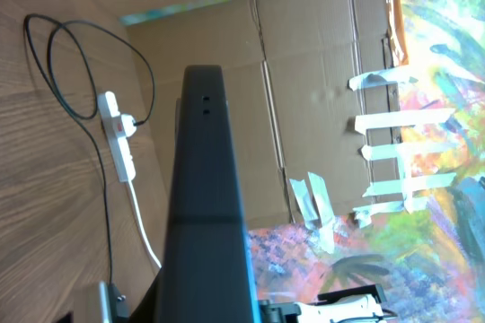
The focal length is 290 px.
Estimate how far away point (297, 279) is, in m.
1.147
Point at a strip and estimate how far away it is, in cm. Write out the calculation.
Position in the image: (433, 116)
Opposite edges: (355, 125), (451, 113)
Size in the image = √((451 − 355)² + (125 − 113)²) = 97 px
True size ≈ 33.2 cm
Distance = focal length × true size / size in the image = 290 × 33.2 / 97 = 99.3 cm
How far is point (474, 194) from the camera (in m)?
1.047
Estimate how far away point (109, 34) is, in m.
0.799
